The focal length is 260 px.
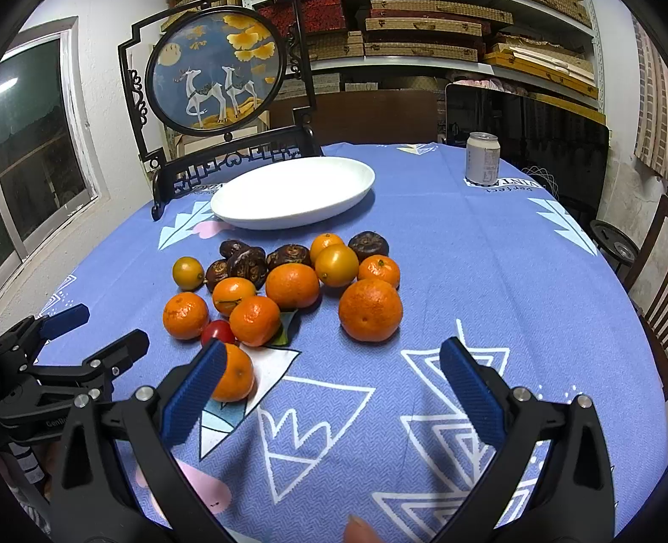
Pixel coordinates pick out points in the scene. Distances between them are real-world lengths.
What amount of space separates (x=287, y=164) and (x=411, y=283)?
14.25 inches

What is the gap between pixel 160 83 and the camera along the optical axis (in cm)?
34.0

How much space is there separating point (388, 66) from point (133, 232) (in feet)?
4.074

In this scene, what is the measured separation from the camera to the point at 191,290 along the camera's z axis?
0.844 feet

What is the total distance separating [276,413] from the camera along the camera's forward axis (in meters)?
0.152

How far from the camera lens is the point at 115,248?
1.200ft

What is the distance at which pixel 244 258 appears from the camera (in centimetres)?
23.1

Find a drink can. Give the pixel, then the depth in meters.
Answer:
(483, 158), 0.364 meters

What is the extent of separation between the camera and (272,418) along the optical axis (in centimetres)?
14.9

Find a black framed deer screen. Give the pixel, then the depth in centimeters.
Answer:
[216, 71], 37.4 centimeters

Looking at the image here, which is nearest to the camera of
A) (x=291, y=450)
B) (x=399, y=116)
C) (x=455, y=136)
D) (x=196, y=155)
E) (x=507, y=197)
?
(x=291, y=450)

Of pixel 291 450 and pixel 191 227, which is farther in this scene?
pixel 191 227

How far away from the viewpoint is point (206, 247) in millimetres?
322

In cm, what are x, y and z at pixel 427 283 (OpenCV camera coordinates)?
(8.7, 1.2, 23.2)

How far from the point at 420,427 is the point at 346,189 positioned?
349 millimetres

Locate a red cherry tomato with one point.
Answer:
[217,332]

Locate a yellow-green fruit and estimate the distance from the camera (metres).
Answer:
[188,273], 0.243 metres

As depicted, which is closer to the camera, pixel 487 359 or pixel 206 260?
pixel 487 359

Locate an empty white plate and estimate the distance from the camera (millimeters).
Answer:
(292,192), 415 millimeters

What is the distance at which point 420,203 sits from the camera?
356mm

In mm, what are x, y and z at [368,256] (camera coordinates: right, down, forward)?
(33, -14, 248)

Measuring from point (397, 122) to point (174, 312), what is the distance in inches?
46.82
